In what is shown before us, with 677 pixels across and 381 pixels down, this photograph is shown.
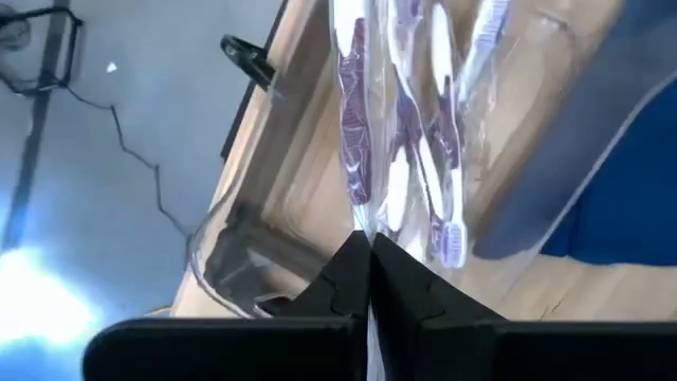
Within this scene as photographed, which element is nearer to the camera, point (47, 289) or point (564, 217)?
point (564, 217)

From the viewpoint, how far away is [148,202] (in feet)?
4.49

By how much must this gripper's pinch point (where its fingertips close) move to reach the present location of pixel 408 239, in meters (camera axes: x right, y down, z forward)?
(0.036, 0.012, 0.122)

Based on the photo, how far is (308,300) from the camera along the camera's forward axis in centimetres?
6.4

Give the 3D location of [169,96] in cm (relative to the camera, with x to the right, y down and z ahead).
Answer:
(-63.2, -35.8, 125.8)

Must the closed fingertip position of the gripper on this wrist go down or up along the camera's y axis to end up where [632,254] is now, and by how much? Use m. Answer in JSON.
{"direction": "down", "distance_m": 0.023}

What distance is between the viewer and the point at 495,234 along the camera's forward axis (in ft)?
0.75

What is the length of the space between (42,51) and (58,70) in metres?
0.10

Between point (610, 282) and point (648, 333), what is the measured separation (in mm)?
268

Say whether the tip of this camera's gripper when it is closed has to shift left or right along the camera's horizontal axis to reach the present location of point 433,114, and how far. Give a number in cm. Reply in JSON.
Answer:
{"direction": "right", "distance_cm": 5.1}

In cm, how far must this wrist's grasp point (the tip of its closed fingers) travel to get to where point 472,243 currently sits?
15.6

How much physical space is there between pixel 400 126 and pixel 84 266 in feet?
5.86

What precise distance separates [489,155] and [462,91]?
0.160 ft

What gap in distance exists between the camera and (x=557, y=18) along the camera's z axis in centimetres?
21.8

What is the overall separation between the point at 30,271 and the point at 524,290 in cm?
211.1

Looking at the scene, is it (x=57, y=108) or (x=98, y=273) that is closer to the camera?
(x=57, y=108)

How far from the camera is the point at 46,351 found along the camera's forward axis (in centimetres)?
166.5

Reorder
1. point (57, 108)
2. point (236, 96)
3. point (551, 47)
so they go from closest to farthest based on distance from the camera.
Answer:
point (551, 47), point (236, 96), point (57, 108)

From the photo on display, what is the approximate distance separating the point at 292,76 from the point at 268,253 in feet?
0.46

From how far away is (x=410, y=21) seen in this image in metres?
0.22

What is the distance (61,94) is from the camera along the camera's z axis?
4.493ft

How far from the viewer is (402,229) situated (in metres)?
0.23

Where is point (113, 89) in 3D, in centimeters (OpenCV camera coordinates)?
(-87.6, -40.2, 130.8)

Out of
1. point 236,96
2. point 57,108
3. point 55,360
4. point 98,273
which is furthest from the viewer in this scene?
point 55,360

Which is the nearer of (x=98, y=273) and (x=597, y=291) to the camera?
(x=597, y=291)

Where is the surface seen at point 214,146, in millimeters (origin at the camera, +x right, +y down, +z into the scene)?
(-466, -173, 1258)

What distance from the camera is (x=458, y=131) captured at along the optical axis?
0.22 meters
